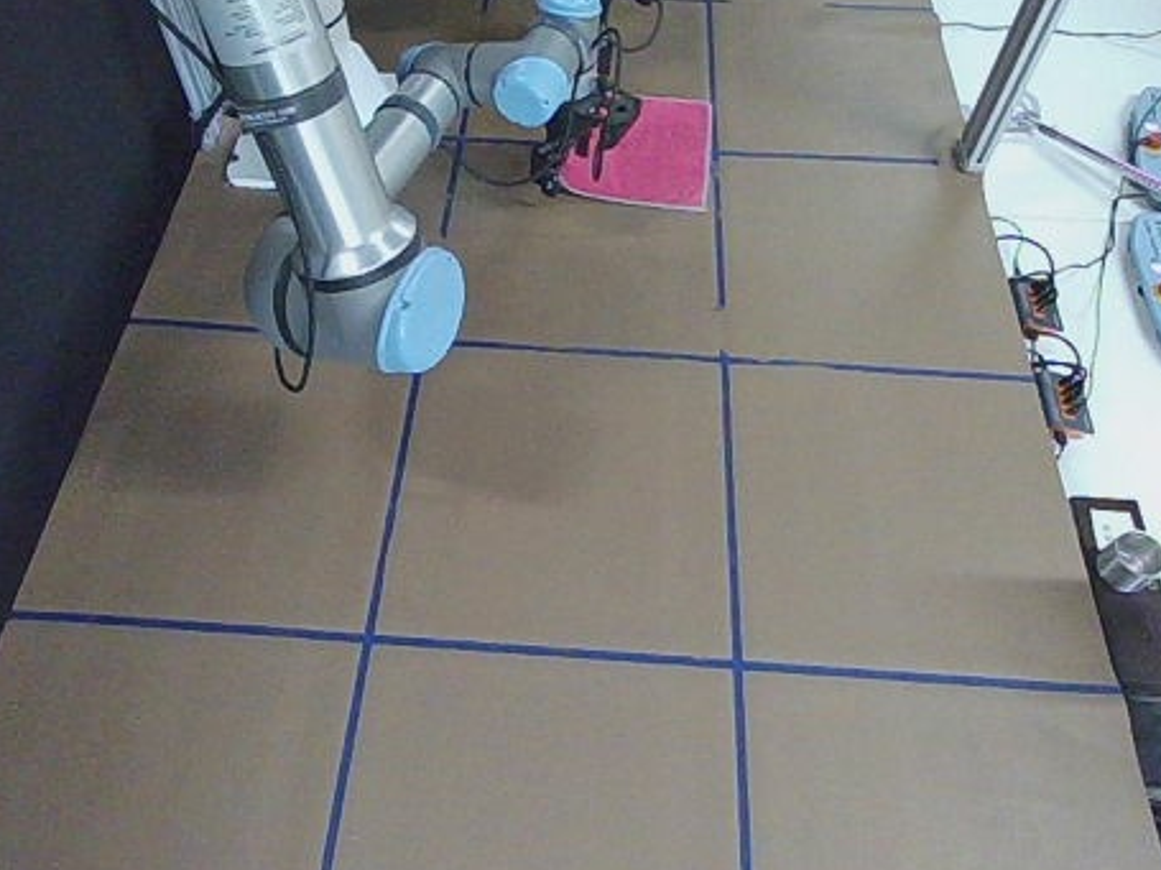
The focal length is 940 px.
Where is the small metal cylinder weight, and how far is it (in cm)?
(1136, 560), 108.8 cm
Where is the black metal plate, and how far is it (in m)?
(1141, 631), 1.064 m
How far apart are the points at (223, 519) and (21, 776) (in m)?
0.320
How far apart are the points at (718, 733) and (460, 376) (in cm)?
53.3
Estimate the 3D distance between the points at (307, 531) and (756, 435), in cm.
55.6
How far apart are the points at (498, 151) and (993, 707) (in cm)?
100.4
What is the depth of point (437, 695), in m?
0.985
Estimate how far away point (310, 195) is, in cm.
76.5
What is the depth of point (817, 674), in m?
0.998
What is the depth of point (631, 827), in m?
0.913
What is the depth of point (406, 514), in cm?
110.8
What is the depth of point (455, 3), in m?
1.688
